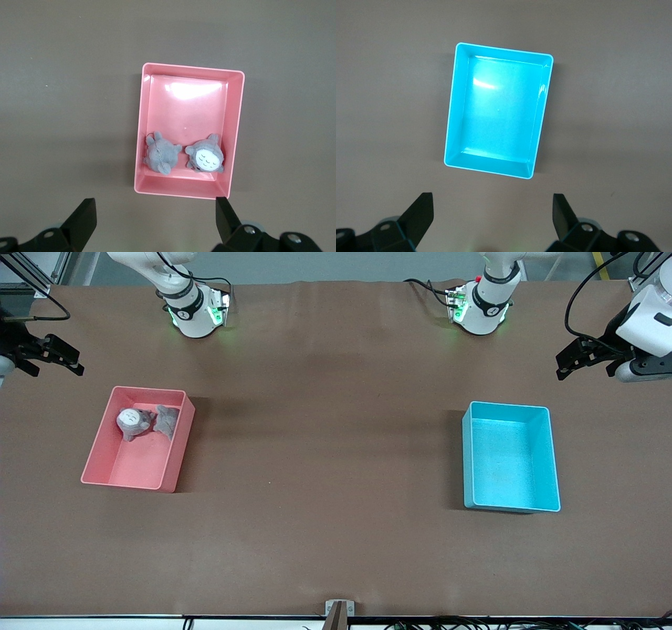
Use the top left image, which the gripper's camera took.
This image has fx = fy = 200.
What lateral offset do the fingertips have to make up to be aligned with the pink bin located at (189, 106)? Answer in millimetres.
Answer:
73 millimetres right
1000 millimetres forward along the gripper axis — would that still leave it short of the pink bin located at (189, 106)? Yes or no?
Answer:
no
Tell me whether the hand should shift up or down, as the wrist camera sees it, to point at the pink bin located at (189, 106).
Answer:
up
